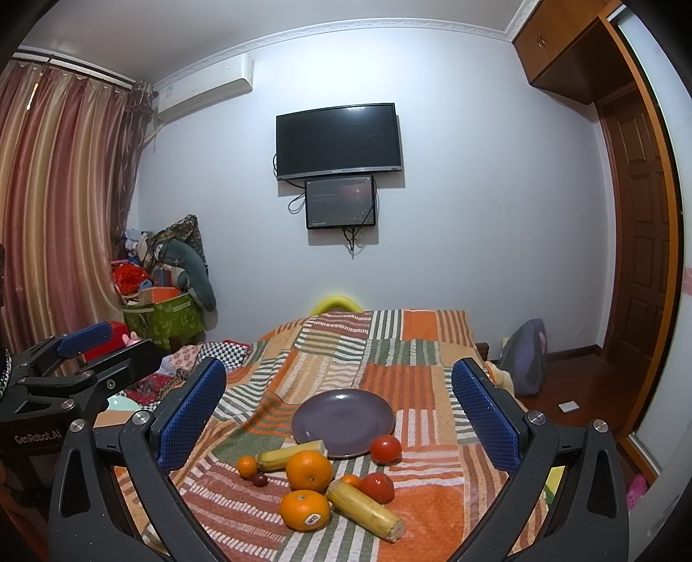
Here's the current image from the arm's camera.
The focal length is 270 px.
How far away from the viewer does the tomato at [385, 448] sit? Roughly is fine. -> about 0.3 metres
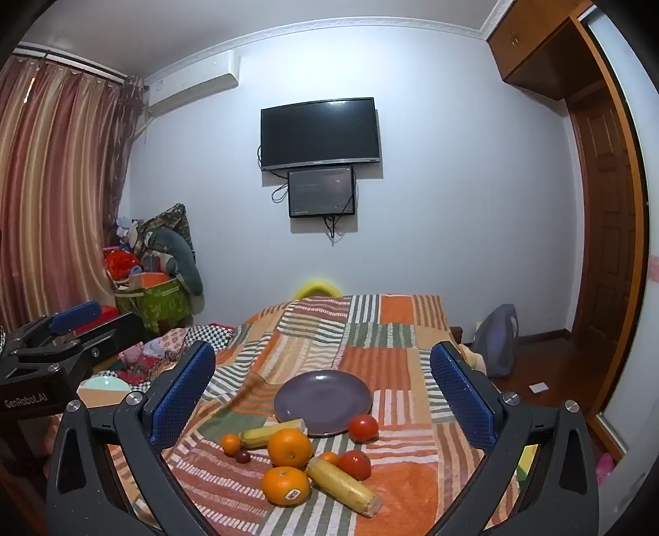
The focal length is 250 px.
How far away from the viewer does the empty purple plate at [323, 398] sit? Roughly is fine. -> about 0.5 metres
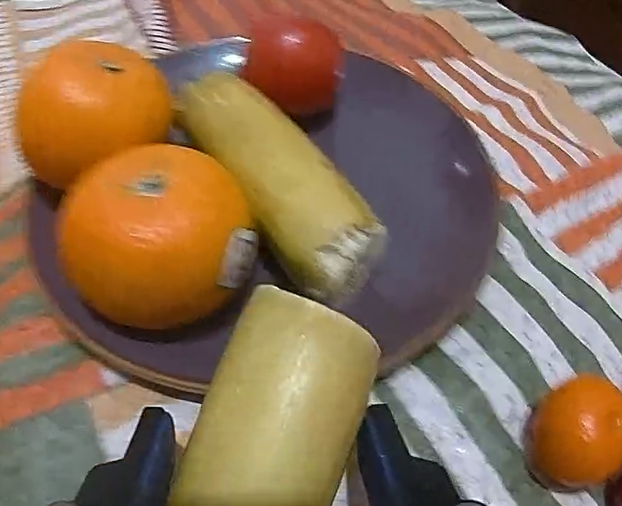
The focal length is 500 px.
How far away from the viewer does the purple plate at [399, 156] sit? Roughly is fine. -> about 0.2 metres
